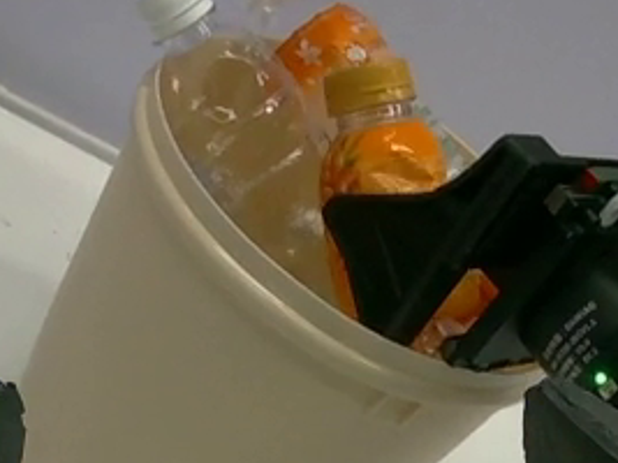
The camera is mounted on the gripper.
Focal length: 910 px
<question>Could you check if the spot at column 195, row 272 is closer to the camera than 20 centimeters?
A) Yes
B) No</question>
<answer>B</answer>
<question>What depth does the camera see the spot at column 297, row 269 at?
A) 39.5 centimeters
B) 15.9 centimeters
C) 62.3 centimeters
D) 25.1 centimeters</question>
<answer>A</answer>
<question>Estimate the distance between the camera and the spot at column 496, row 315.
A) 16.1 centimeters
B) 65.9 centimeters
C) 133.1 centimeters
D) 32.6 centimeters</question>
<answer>D</answer>
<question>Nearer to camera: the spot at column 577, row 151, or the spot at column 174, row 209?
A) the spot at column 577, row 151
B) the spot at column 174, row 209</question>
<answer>B</answer>
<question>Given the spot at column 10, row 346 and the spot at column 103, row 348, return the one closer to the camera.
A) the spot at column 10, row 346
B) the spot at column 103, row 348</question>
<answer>B</answer>
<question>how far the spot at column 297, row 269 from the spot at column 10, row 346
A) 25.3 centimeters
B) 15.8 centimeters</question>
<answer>A</answer>
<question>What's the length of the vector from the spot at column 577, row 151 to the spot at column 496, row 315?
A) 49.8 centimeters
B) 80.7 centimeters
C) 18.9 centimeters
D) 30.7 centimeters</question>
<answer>A</answer>
